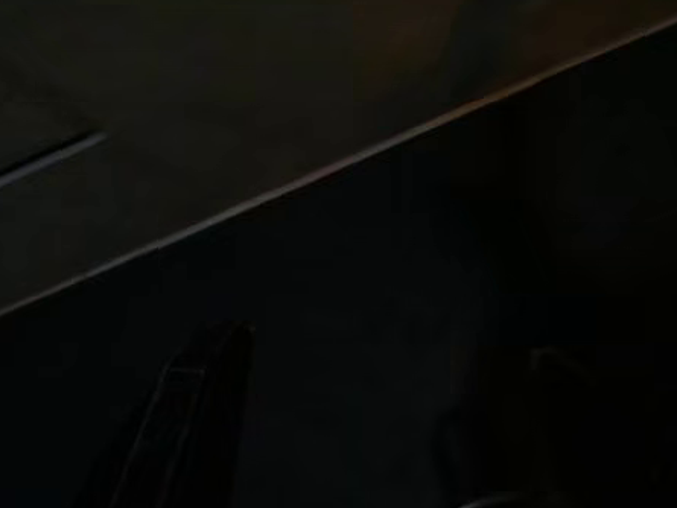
Q1. The spot at (425, 142) — depth, in cm? Reply in plain English.
A1. The camera is separated from the spot at (425, 142) by 62.4 centimeters.

Q2. I need the actual distance from the spot at (327, 236) to the spot at (320, 227), not the on-screen one. [cm] Reply in plain English.
A2. The actual distance between the spot at (327, 236) and the spot at (320, 227) is close to 1.3 centimeters.

Q3. Tell me which of the spot at (320, 227) and the spot at (186, 362) is more distant from the lens. Reply in plain English.
A3. Of the spot at (320, 227) and the spot at (186, 362), the one sitting further away is the spot at (320, 227).

Q4. Which of the spot at (379, 488) and the spot at (137, 133) is at the greater distance from the camera? Reply in plain English.
A4. Between the spot at (137, 133) and the spot at (379, 488), the one that lies farther from the camera is the spot at (379, 488).

Q5. Check: the spot at (69, 28) nearer than 10 centimeters to camera?
A5. no

Q6. In the actual world, the spot at (425, 142) is how far from the spot at (69, 28), in cm? Reply in plain English.
A6. As the crow flies, the spot at (425, 142) to the spot at (69, 28) is 42.0 centimeters.

Q7. how far is it the spot at (379, 488) to the spot at (137, 133)
[cm] Reply in plain English.
A7. A string stretched from the spot at (379, 488) to the spot at (137, 133) would measure 41.3 centimeters.

